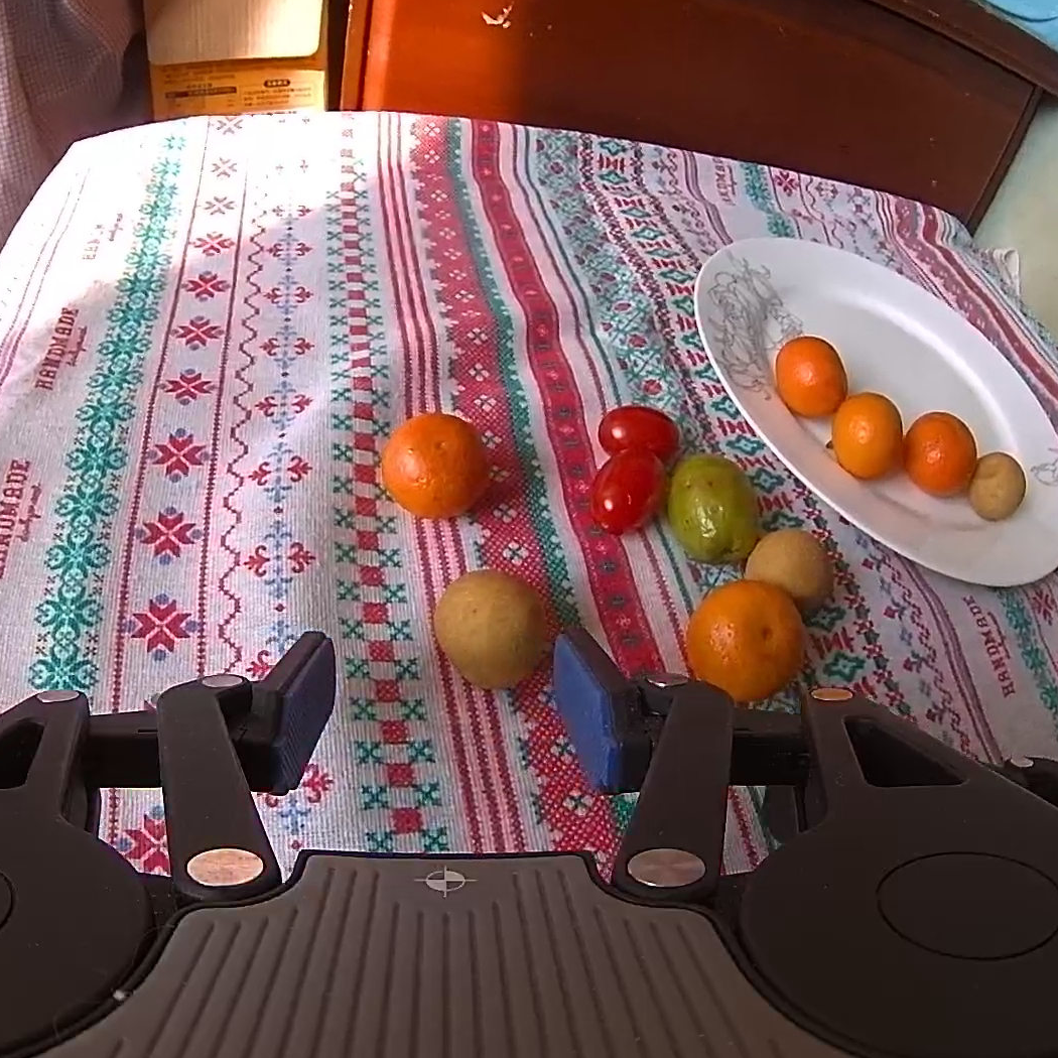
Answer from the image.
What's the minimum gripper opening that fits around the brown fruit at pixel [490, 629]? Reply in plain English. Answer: The brown fruit at pixel [490, 629] is roughly 1.1 in across.
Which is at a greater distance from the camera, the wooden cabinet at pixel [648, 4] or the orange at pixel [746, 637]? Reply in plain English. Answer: Of the pair the wooden cabinet at pixel [648, 4] and the orange at pixel [746, 637], the one farther out is the wooden cabinet.
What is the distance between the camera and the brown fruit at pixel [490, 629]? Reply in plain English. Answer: Looking through the camera, the brown fruit at pixel [490, 629] is about 6.7 in away.
